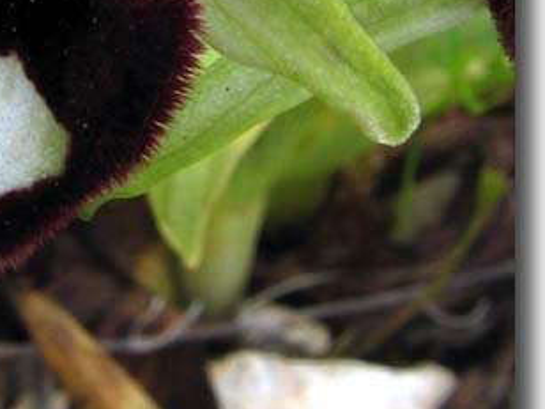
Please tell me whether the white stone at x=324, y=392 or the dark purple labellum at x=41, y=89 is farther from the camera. Between the white stone at x=324, y=392 and the dark purple labellum at x=41, y=89, the object deeper in the scene is the white stone.
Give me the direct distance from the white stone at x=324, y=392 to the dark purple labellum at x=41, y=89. The estimated distance from the dark purple labellum at x=41, y=89 to the white stone at x=324, y=392 is 2.3 in.
